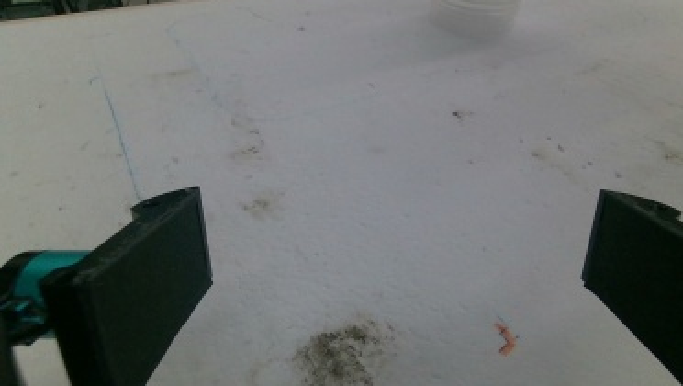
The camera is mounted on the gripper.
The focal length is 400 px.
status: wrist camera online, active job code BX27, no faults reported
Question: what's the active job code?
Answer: the active job code is BX27.

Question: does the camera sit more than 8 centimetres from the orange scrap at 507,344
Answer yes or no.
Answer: yes

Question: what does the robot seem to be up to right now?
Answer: hovering with its gripper open, holding nothing

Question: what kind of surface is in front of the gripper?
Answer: a scuffed white surface with dark smudges

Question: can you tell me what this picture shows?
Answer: two dark gripper fingers are open over a stained white surface, with a small orange scrap near the right finger and the bottom of a pale, see-through container at the top.

